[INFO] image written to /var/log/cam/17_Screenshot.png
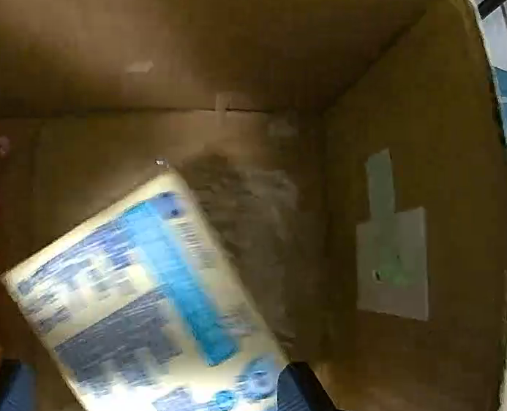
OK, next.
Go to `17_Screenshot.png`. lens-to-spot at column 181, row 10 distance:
10 centimeters.
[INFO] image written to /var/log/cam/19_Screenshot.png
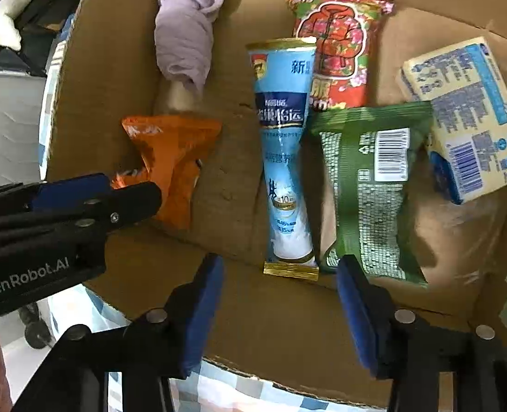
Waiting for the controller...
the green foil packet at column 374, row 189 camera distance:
13 centimeters.
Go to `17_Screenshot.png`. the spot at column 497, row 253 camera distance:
8 centimeters.
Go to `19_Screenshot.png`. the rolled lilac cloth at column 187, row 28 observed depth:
17 centimeters.
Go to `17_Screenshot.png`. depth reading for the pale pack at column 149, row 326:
12 centimeters.
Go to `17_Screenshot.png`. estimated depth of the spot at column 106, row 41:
12 centimeters.
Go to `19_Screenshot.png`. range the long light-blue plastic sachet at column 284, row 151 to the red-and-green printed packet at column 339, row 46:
8 centimeters.
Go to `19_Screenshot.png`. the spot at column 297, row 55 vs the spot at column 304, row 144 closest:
The spot at column 297, row 55.
